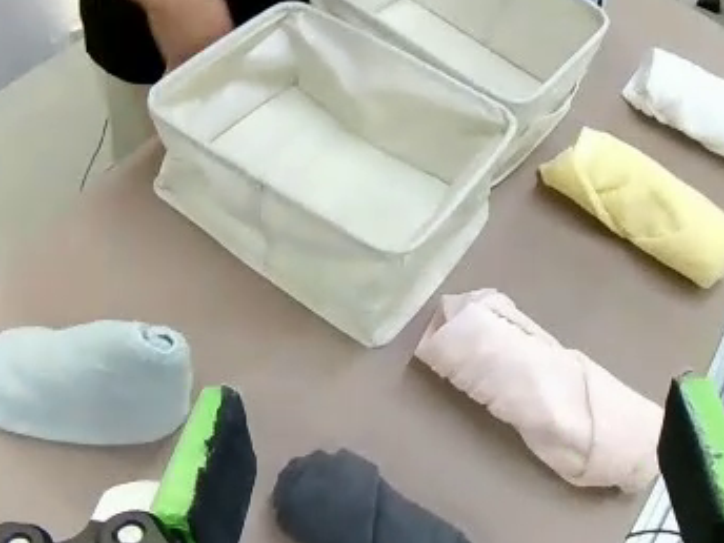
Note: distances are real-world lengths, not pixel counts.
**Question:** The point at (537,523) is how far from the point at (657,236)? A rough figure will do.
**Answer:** 0.32 m

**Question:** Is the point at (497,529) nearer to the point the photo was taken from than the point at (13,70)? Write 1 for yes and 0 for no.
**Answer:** 1

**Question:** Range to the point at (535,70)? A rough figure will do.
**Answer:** 0.90 m

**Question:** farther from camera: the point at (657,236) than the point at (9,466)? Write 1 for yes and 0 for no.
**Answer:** 1

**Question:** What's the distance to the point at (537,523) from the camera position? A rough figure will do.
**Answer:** 0.61 m

